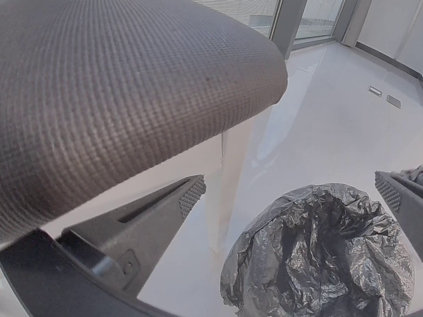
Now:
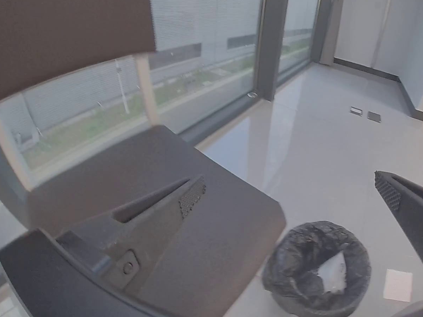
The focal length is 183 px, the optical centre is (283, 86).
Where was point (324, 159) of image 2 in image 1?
[332, 130]
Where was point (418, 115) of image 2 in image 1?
out of view
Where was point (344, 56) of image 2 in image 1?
[367, 42]
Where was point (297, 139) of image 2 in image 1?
[303, 103]
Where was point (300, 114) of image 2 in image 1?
[312, 81]
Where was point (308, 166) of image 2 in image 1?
[311, 132]
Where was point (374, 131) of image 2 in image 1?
[391, 117]
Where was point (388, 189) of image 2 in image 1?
on the gripper
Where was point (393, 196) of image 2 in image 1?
on the gripper
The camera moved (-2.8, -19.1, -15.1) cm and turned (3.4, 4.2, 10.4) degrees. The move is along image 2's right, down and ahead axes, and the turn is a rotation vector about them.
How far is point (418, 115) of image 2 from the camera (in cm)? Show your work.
In image 1: out of view, so can't triangulate
Depth by eye ~ 147.8 cm
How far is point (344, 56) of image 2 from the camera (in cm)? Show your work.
In image 1: (367, 42)
Lens distortion: too large to triangulate
Depth by eye ~ 251.8 cm
